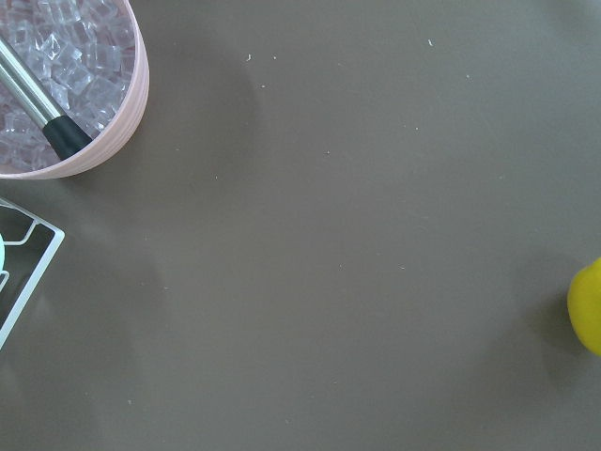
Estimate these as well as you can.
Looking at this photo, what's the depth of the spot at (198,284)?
Approximately 0.422 m.

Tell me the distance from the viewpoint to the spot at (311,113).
That's 0.436 m.

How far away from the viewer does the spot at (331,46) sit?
The depth is 0.443 m.

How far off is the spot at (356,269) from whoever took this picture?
Somewhere near 0.416 m.

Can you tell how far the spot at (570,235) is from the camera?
The camera is 0.410 m from the spot at (570,235).

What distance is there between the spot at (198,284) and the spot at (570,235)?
The distance is about 0.356 m.

